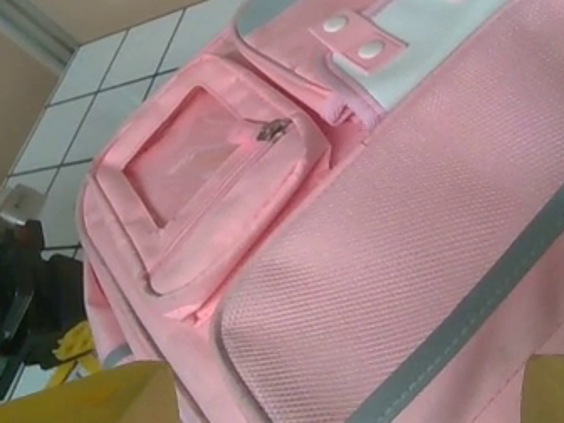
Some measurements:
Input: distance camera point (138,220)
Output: 36.2 cm
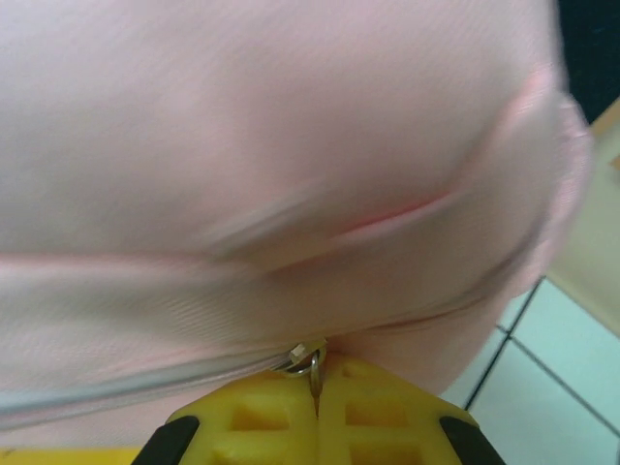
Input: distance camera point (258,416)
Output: 7.1 cm
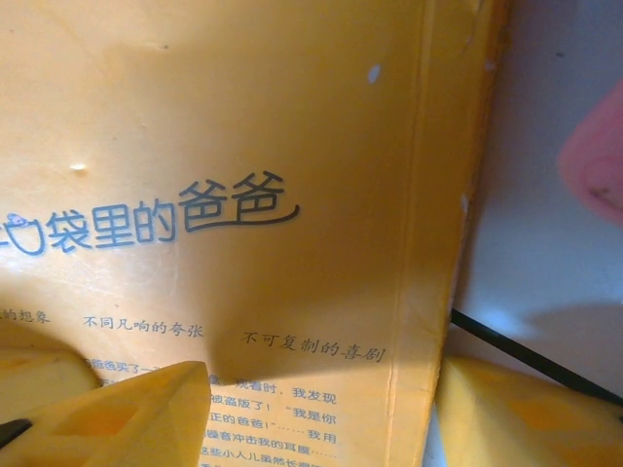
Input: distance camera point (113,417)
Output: 7.1 cm
